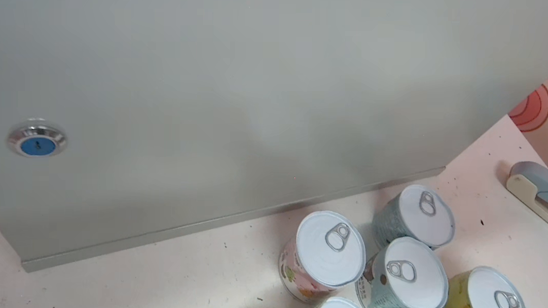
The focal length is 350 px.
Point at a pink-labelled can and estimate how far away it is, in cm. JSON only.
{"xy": [322, 257], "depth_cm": 33.6}
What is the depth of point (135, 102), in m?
0.19
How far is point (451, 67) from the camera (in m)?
0.29
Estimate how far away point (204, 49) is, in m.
0.18
